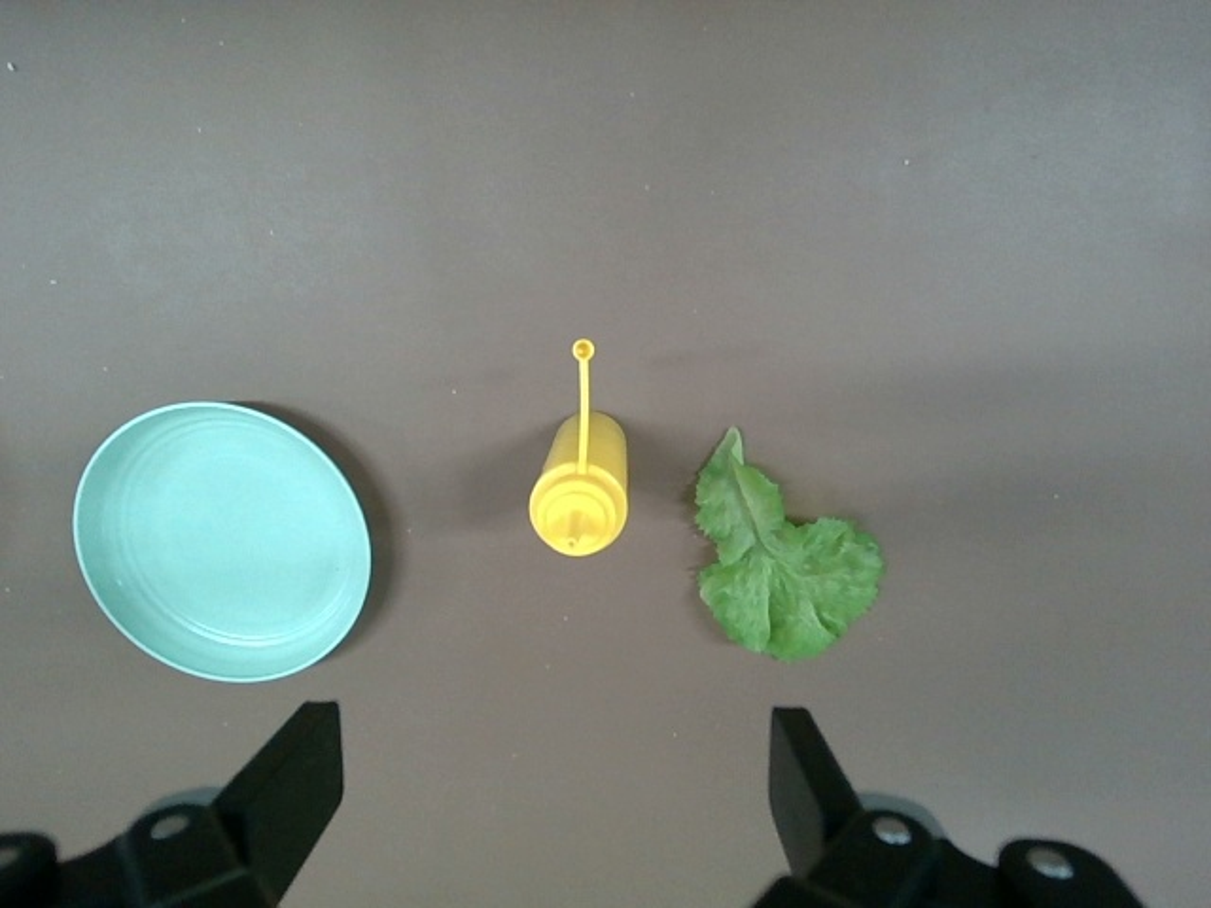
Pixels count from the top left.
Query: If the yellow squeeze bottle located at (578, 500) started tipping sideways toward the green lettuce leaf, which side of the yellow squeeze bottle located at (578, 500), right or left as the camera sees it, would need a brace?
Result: right
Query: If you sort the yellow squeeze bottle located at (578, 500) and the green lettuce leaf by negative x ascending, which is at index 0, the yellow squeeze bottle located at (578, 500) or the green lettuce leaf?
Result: the green lettuce leaf
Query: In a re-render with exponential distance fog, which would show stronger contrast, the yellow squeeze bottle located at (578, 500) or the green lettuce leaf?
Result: the yellow squeeze bottle
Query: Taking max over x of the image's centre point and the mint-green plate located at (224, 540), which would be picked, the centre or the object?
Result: the centre
